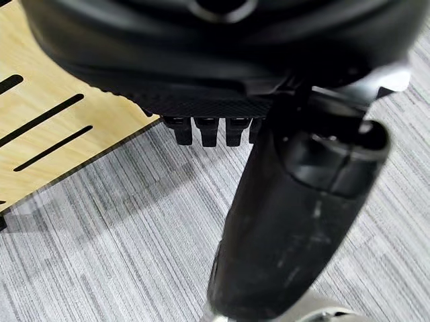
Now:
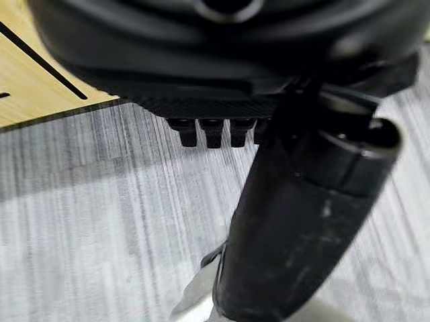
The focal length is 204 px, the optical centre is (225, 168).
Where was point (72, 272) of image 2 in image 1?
[187, 277]
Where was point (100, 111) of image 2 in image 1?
[151, 128]
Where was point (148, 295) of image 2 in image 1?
hidden
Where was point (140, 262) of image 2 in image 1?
hidden
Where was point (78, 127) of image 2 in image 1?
[138, 149]
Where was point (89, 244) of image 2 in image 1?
[192, 246]
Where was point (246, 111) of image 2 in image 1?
on the gripper
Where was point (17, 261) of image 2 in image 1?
[130, 288]
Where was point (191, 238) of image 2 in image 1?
hidden
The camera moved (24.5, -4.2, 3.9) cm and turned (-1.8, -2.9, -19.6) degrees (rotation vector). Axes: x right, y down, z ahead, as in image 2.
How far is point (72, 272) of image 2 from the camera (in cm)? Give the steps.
Same point in image 1: (187, 277)
Lens distortion: small
Without the rotation = (187, 277) rotated by (1.8, 2.9, 19.6) degrees = (166, 251)
Disparity in x = 166 - 72 = 94 px
Pixels from centre = 166 - 225 = -59 px
Depth = (focal length · move right - pixels from centre · move ahead) / disparity = (204 · 24.5 - (-59) · 3.9) / 94 = (4998 - (-230.1)) / 94 = 5228.1 / 94 = 55.6 cm
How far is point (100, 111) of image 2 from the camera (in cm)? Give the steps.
Same point in image 1: (151, 128)
Lens distortion: small
Without the rotation = (151, 128) rotated by (1.8, 2.9, 19.6) degrees = (180, 101)
Disparity in x = 180 - 100 = 80 px
Pixels from centre = 180 - 225 = -45 px
Depth = (focal length · move right - pixels from centre · move ahead) / disparity = (204 · 24.5 - (-45) · 3.9) / 80 = (4998 - (-175.5)) / 80 = 5173.5 / 80 = 64.7 cm
